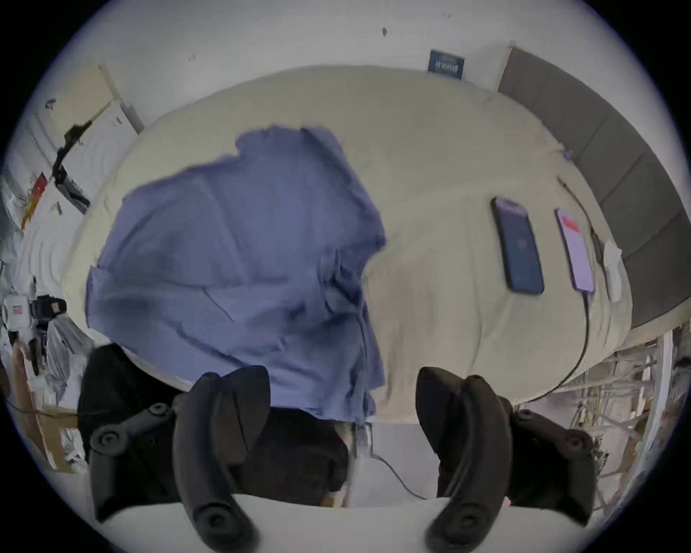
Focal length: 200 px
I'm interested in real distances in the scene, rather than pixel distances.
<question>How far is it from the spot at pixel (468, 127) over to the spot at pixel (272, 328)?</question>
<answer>I get 52.5 cm.</answer>
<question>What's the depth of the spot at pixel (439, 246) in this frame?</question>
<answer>22.4 cm.</answer>
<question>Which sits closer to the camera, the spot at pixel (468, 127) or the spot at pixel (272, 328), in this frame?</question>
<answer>The spot at pixel (272, 328) is the nearer one.</answer>
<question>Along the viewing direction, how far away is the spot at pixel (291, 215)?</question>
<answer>That's 24.0 cm.</answer>
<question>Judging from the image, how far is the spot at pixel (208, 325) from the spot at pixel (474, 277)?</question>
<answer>I get 31.8 cm.</answer>
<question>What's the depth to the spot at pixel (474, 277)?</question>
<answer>Somewhere near 21.1 cm.</answer>
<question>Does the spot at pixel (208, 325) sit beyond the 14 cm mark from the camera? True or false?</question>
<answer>True</answer>
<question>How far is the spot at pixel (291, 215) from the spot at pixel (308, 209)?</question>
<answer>Around 2.2 cm, point to point.</answer>
